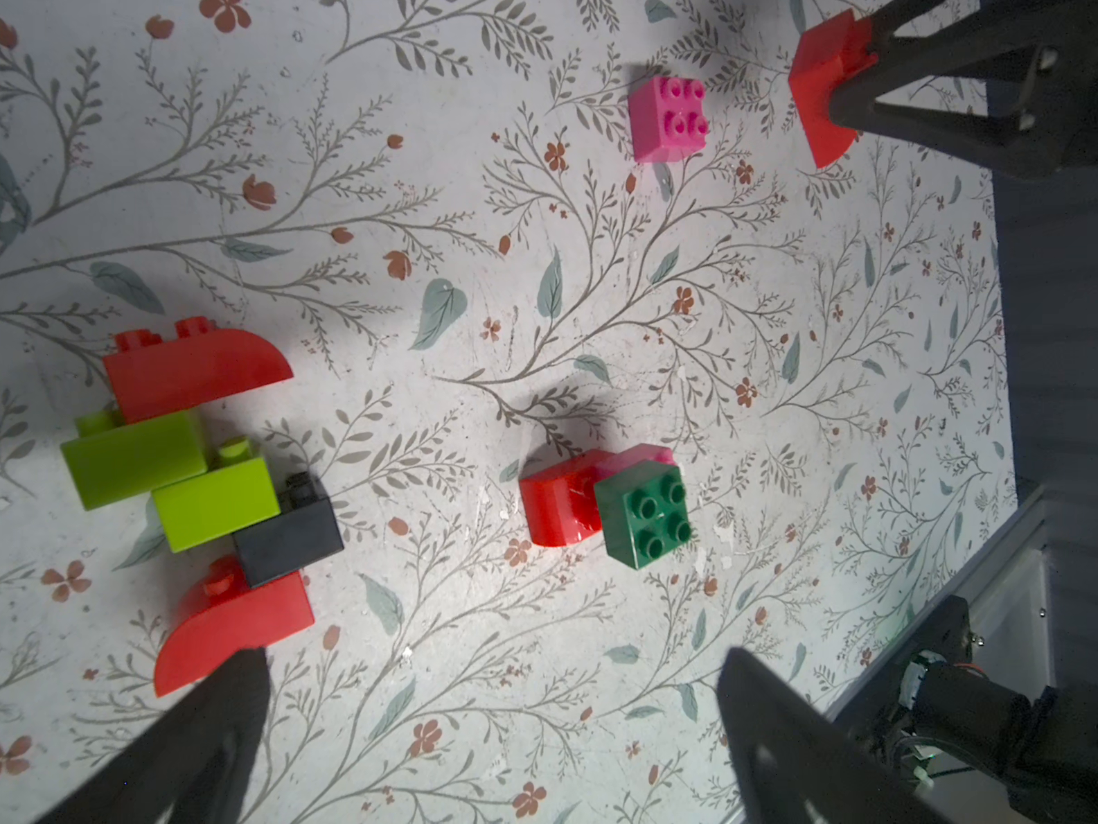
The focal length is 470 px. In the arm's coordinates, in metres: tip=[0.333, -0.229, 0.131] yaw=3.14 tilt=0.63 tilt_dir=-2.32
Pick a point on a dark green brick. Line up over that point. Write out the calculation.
Dark green brick: at (643, 496)
Spot straight below the gripper: (368, 529)
Offset right in the image ≈ 0.095 m
Offset up in the image ≈ 0.014 m
Image right, in the arm's axes = (cos(yaw), sin(yaw)) = (cos(3.14), sin(3.14)) = (-1.000, 0.002)
Image up, in the arm's axes = (-sin(yaw), cos(yaw)) = (-0.002, -1.000)
Move = offset right · image right + offset up · image up = 0.095 · (-1.000, 0.002) + 0.014 · (-0.002, -1.000) = (-0.095, -0.014) m
Target = tip + move = (0.333, -0.229) + (-0.095, -0.014) = (0.238, -0.243) m
Distance to move = √((-0.095)² + (-0.014)²) = 0.096 m
Lined up to begin with (within 0.02 m)? 0.096 ≥ 0.02, so no
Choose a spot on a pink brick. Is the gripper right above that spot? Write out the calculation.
Pink brick: at (670, 126)
Spot straight below the gripper: (368, 529)
Offset right in the image ≈ 0.144 m
Offset up in the image ≈ 0.176 m
Image right, in the arm's axes = (cos(yaw), sin(yaw)) = (cos(3.14), sin(3.14)) = (-1.000, 0.002)
Image up, in the arm's axes = (-sin(yaw), cos(yaw)) = (-0.002, -1.000)
Move = offset right · image right + offset up · image up = 0.144 · (-1.000, 0.002) + 0.176 · (-0.002, -1.000) = (-0.144, -0.176) m
Target = tip + move = (0.333, -0.229) + (-0.144, -0.176) = (0.189, -0.405) m
Distance to move = √((-0.144)² + (-0.176)²) = 0.227 m
Lined up (within 0.02 m)? 0.227 ≥ 0.02, so no
